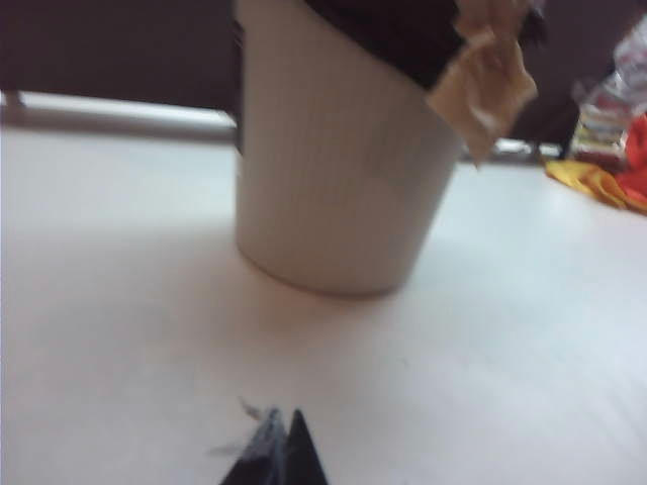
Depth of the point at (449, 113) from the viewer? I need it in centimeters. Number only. 26
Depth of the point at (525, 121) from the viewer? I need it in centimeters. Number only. 101
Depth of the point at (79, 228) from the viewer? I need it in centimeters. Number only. 43
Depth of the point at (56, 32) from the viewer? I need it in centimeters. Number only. 62
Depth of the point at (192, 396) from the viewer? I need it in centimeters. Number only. 29
